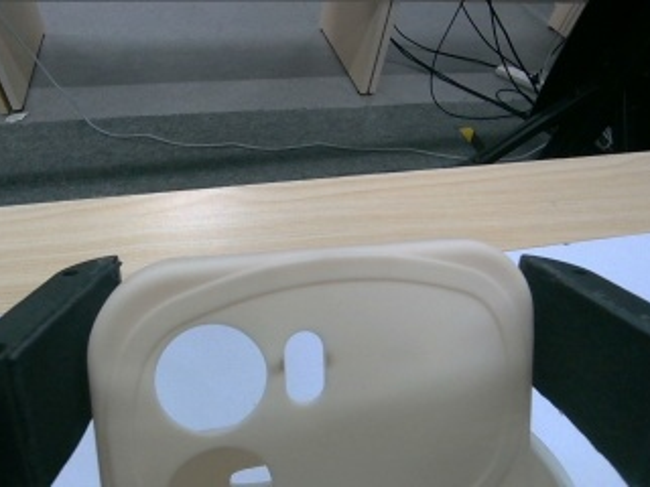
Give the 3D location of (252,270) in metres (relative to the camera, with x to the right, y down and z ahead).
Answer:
(-0.011, 0.004, 0.066)

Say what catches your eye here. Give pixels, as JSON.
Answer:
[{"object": "cream phone case", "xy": [309, 356]}]

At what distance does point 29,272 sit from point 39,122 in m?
1.346

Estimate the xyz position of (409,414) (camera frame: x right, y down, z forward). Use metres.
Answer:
(0.013, 0.028, 0.073)

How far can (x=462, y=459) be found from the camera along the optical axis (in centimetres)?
7.6

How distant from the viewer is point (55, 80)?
1455mm

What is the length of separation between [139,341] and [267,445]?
0.026 m

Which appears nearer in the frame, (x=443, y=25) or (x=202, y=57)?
(x=202, y=57)

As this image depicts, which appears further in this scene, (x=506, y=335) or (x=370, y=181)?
(x=370, y=181)

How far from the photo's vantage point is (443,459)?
0.248 ft

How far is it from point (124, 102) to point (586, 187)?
1.445 meters

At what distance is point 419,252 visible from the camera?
72mm

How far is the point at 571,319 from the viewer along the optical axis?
83mm

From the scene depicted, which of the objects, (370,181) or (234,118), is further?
(234,118)

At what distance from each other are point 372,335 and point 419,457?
2.3 centimetres

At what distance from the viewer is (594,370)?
7.8cm

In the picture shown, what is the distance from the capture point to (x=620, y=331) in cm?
7.3

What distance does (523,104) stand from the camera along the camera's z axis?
1.735 m
